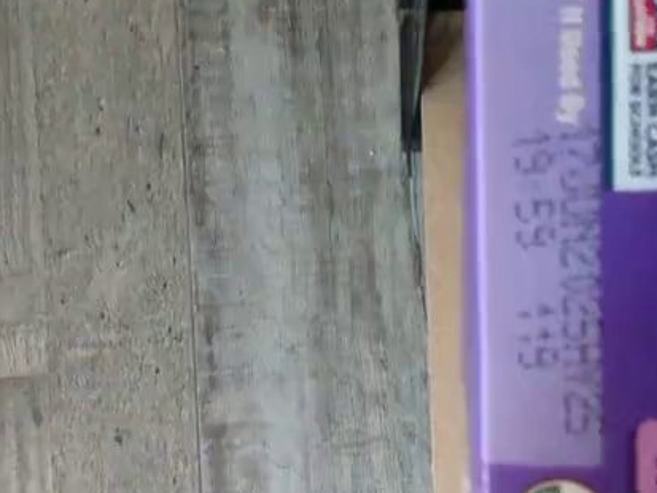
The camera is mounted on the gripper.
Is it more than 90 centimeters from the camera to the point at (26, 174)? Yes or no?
No

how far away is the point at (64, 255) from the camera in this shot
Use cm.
37.8

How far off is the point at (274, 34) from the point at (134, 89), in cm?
5.8

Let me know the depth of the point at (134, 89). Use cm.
38.0

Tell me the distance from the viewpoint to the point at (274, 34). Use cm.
37.9

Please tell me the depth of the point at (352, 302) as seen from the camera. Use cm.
37.1

